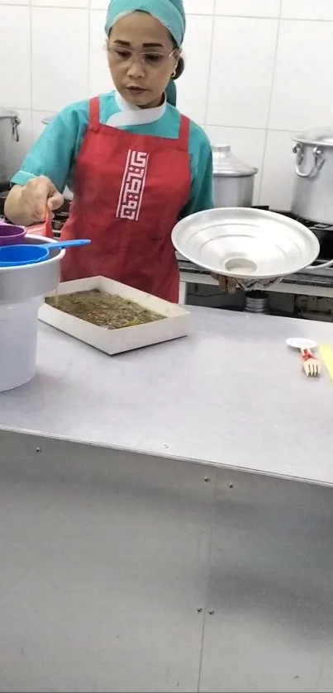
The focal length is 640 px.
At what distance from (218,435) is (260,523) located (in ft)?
0.34

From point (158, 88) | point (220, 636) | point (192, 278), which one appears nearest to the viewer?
point (220, 636)

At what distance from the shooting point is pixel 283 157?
1922mm

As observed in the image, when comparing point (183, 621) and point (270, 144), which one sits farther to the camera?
point (270, 144)

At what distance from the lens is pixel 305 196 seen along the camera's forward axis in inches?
65.0

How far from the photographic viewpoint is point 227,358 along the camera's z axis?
911 mm

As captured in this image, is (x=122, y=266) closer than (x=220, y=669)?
No

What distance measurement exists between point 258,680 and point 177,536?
0.20 metres

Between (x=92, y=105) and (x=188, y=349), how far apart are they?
1.85 ft

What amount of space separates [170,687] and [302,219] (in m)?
1.28

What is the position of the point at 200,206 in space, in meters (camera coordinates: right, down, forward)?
(0.07, -0.29, 1.31)

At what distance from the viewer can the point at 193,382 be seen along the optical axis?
825 mm

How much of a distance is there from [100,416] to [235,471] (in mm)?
174

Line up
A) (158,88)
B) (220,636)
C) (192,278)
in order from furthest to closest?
(192,278) → (158,88) → (220,636)

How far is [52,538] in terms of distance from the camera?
0.72m

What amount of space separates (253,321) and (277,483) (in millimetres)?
478

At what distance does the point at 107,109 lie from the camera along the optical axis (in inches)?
47.4

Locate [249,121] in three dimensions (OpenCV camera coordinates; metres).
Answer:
(0.25, -0.67, 1.91)

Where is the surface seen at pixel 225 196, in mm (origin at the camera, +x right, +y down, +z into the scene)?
(157, -397, 1682)

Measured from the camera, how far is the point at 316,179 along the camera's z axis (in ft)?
5.23

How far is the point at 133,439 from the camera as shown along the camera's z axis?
680 mm

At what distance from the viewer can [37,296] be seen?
0.72 meters

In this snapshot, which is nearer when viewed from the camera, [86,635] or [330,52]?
[86,635]
